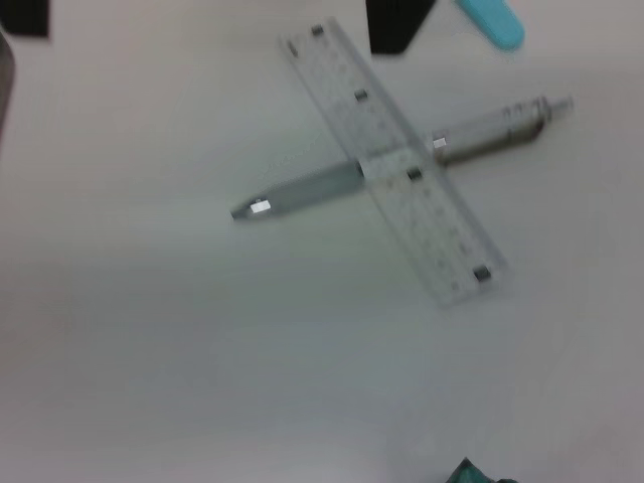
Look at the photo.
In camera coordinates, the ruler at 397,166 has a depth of 9.7 in.
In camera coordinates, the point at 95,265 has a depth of 9.8 in.
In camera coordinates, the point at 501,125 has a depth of 9.9 in.
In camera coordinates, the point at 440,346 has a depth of 8.8 in.
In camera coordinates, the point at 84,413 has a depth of 8.8 in.
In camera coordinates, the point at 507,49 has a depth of 11.0 in.
